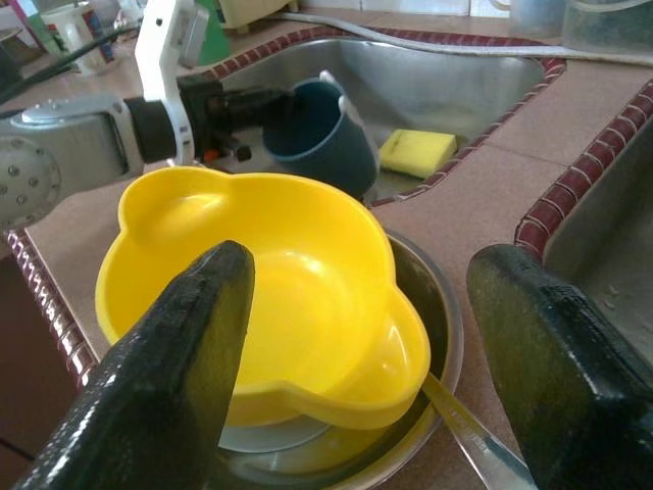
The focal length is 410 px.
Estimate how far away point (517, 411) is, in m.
0.077
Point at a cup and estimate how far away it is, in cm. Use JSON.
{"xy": [322, 143], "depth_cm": 31.3}
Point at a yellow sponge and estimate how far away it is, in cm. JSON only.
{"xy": [411, 152], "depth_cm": 55.7}
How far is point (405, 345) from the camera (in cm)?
13.8
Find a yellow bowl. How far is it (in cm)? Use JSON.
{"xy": [337, 352], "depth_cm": 17.0}
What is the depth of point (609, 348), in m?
0.060
